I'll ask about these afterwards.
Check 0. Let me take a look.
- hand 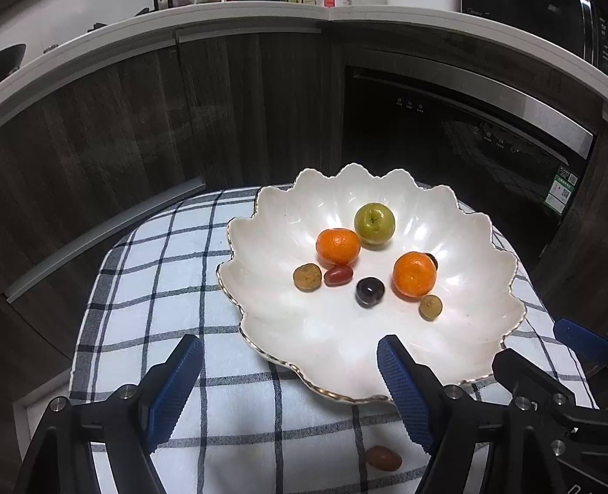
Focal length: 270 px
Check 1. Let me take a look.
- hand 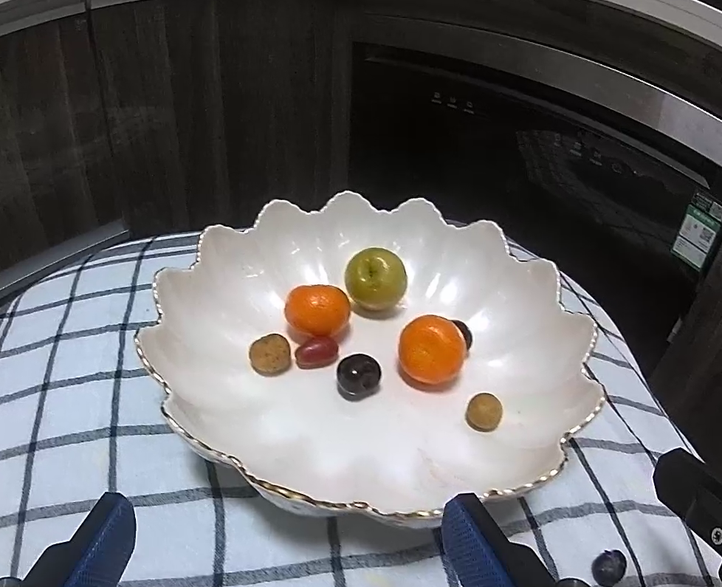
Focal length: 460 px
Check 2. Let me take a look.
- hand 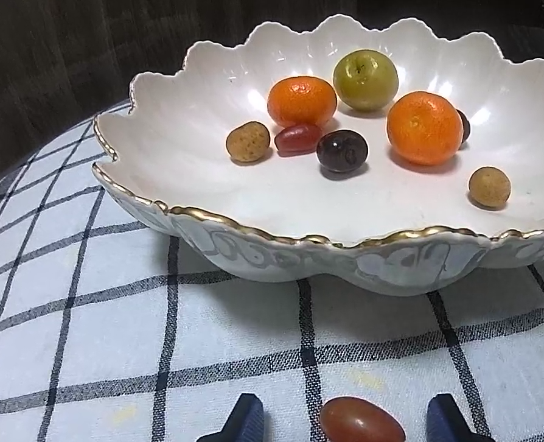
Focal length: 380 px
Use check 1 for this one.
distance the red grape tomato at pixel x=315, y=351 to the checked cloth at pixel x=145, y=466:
13.4 centimetres.
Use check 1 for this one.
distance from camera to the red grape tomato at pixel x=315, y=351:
30.2 centimetres.
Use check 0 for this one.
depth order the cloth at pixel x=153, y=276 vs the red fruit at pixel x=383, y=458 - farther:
The cloth.
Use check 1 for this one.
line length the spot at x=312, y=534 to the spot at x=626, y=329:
51.3 centimetres.
